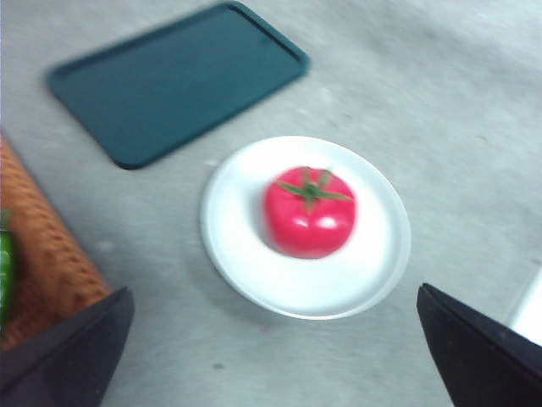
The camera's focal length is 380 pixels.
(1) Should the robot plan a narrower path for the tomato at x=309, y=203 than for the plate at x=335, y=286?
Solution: yes
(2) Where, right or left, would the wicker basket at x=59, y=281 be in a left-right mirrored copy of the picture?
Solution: right
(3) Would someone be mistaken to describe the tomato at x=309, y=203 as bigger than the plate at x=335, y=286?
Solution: yes
